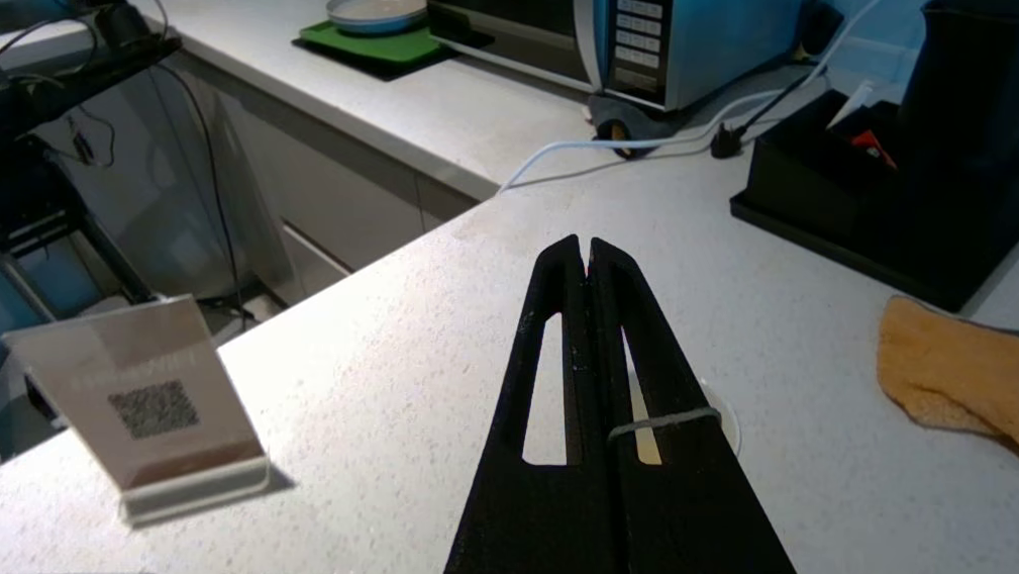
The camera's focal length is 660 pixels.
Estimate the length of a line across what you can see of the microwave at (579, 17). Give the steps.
True size ~ 57.2 cm
Opposite edges: (429, 17), (799, 17)
Apparent size = 799 - 429 = 370 px
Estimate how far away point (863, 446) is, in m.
0.47
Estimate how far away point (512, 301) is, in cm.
61.6
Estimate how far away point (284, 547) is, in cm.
43.6
